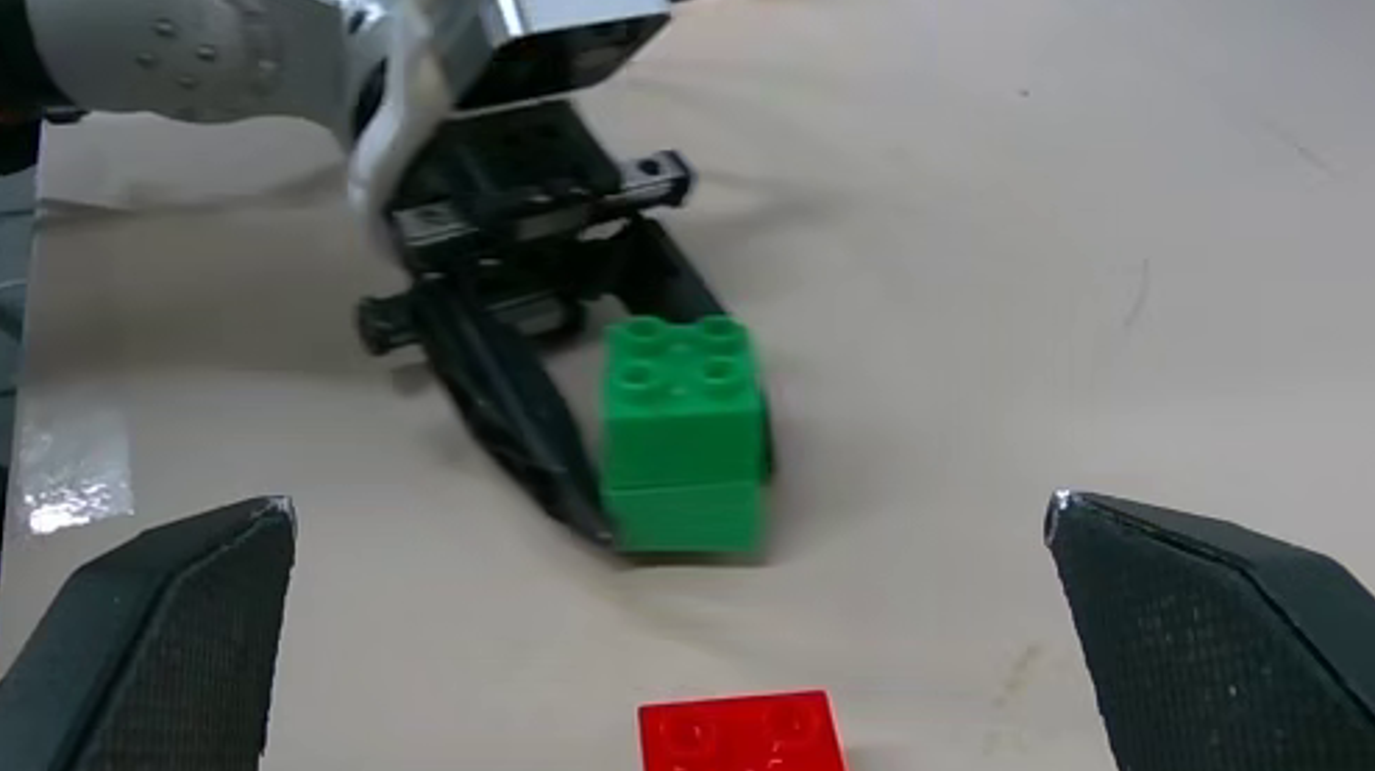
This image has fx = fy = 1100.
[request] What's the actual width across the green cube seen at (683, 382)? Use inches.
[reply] about 1.2 inches
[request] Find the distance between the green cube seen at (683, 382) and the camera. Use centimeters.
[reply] about 21.4 centimeters
